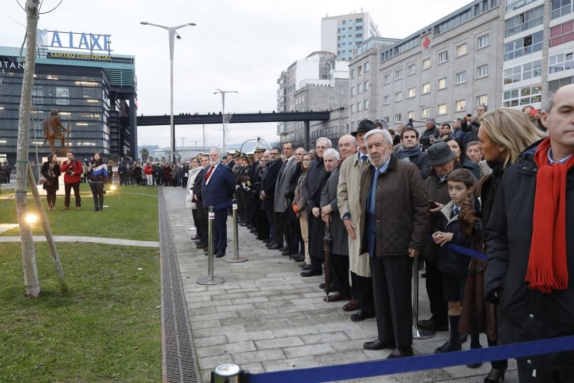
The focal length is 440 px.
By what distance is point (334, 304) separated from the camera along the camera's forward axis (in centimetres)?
574

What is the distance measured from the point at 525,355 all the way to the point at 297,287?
15.6ft

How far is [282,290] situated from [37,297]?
3.18 metres

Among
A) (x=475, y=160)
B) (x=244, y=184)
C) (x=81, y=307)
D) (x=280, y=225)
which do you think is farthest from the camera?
(x=244, y=184)

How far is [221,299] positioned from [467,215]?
354 cm

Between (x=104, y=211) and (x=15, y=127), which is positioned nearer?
(x=104, y=211)

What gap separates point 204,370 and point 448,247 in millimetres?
2435

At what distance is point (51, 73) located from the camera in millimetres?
72875

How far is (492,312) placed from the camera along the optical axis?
3389 mm

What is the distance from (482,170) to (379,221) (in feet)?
9.25

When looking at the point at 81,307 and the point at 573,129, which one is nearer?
the point at 573,129

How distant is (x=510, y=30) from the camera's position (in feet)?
147

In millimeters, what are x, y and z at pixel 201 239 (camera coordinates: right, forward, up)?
(-1947, 9992, -1094)

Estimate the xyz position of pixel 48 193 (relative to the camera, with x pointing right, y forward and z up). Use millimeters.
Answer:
(-8063, 14891, -58)

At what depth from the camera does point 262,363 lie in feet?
13.0

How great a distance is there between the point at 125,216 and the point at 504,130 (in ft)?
43.4

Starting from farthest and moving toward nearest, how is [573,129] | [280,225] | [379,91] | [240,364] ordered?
1. [379,91]
2. [280,225]
3. [240,364]
4. [573,129]

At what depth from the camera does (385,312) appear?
13.5 ft

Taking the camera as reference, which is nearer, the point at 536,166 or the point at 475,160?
the point at 536,166

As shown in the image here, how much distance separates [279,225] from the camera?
31.2 ft

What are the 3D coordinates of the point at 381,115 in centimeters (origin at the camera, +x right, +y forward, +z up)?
(1523, 7062, 1215)

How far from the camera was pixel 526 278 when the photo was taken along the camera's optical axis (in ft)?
6.67

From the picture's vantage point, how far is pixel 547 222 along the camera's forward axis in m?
1.94
